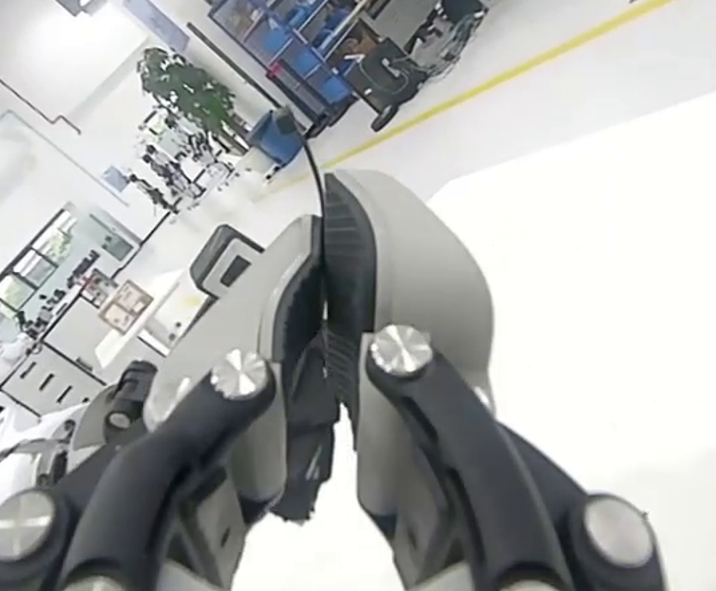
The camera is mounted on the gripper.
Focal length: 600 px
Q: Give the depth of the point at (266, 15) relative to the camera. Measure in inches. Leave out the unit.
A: 169.8
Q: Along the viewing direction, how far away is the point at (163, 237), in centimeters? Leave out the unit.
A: 607.0
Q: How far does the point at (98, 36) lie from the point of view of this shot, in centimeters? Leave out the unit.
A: 609.0
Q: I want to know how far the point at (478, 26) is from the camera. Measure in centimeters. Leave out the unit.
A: 387.0
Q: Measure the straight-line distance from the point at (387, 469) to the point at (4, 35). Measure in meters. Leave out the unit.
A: 7.544
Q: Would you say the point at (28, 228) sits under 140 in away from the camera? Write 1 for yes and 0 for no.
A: 0
